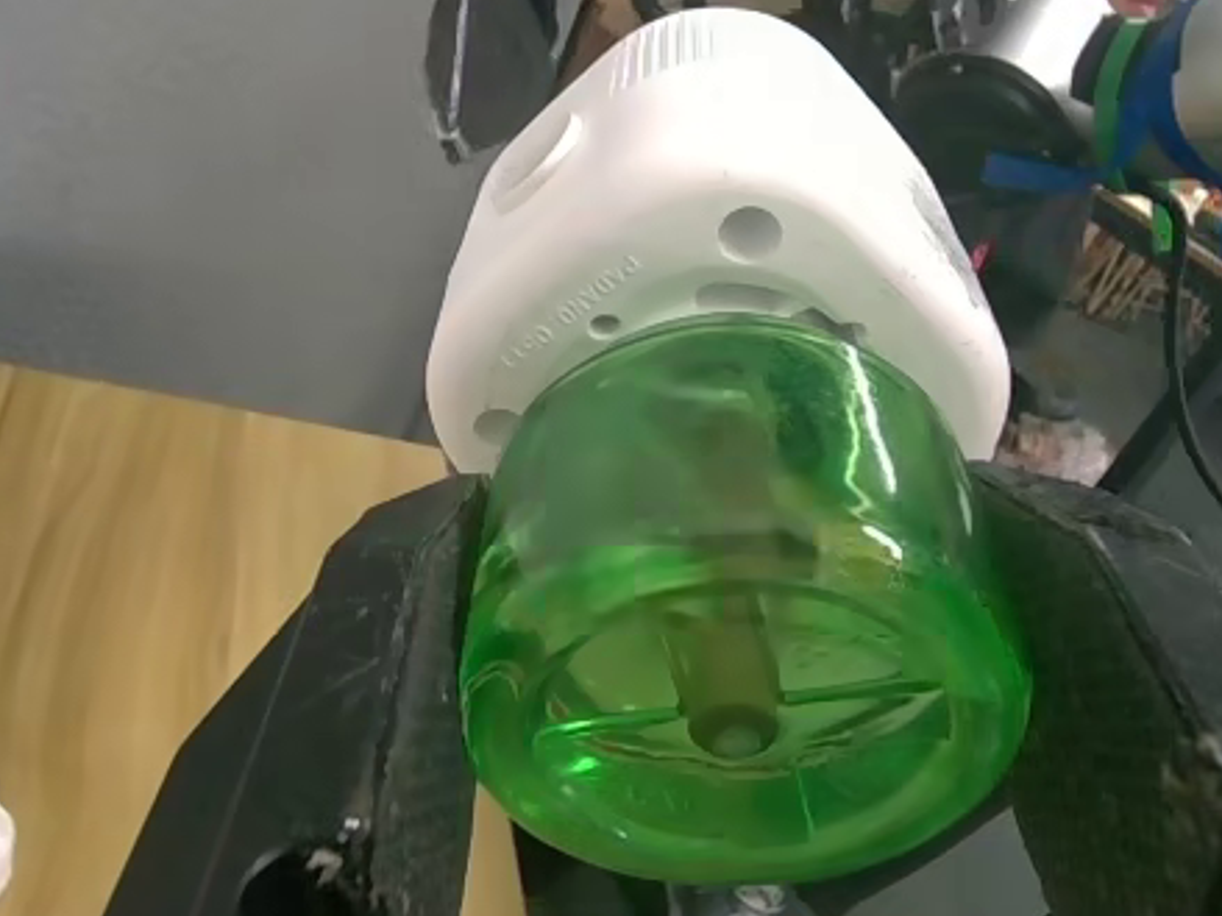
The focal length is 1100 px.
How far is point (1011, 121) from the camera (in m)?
0.323
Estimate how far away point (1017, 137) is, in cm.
33.0
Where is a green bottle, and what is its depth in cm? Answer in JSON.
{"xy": [741, 664], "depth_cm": 7.9}
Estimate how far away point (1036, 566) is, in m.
0.081
